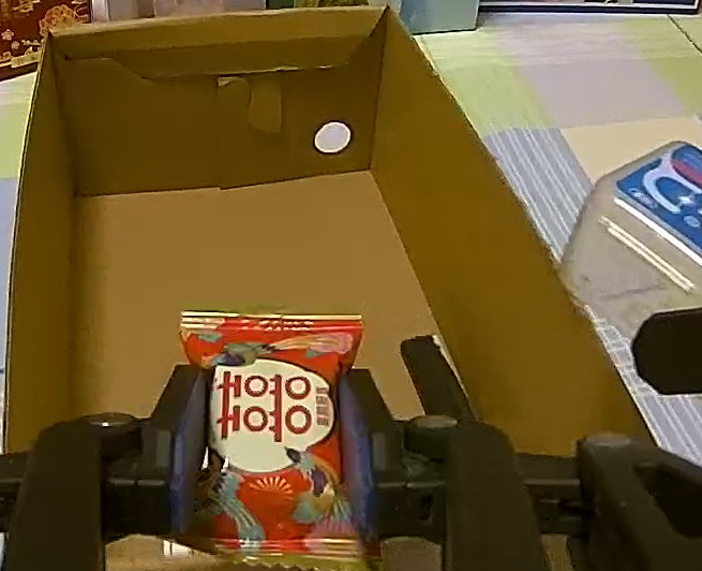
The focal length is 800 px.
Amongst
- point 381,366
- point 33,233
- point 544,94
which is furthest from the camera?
point 544,94

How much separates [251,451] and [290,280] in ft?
1.139

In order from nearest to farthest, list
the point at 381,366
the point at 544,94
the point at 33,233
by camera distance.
1. the point at 33,233
2. the point at 381,366
3. the point at 544,94

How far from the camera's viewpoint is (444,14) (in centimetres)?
70.1

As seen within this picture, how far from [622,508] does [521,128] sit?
56.5 cm

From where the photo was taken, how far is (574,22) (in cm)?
75.7

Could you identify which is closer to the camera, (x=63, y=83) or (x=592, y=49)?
(x=63, y=83)

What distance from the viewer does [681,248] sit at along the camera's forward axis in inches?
6.73

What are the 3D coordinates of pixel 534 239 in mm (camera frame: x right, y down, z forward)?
(77, -18, 331)

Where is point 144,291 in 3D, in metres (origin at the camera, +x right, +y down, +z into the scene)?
(-0.122, 0.004, 0.463)

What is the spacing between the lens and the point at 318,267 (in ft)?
1.614

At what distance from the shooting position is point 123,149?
0.498 metres

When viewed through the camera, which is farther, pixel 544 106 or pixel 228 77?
pixel 544 106

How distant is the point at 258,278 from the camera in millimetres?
482

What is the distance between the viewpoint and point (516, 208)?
344 mm

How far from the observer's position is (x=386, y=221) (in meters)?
0.523

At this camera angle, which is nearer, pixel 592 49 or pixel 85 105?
pixel 85 105

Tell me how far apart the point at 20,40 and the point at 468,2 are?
1.316 feet

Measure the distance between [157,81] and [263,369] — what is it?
1.182ft

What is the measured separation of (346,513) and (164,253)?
379 mm

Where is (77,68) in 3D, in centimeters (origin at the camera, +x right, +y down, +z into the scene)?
(-16.3, -12.8, 44.7)

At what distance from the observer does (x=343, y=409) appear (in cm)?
14.2

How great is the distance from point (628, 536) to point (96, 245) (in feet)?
1.481
